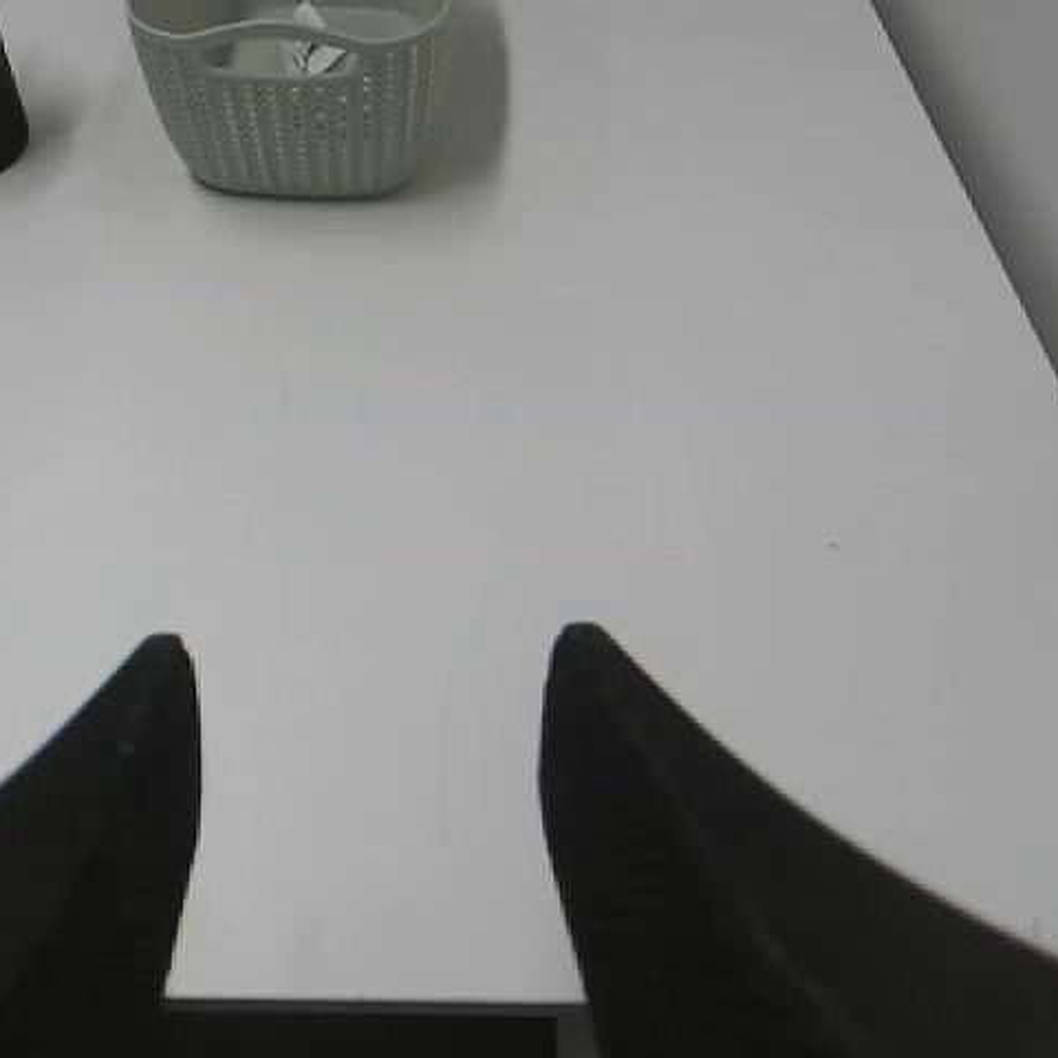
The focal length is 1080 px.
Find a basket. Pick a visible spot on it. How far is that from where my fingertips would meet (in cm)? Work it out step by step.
Where the fingertips would meet: at (376, 715), depth ≈ 12.1 cm
Basket: at (256, 126), depth ≈ 48.9 cm
Ahead = object depth - fingertip depth = 48.9 - 12.1 = 36.8 cm
Right of the fingertips ≈ -5.7 cm
Down from the fingertips ≈ -18.8 cm
Distance = √(ahead² + right² + down²) = √(36.8² + (-5.7)² + (-18.8)²) = 41.7 cm
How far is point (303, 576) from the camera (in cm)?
39.4
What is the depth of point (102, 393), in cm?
45.3
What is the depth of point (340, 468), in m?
0.425
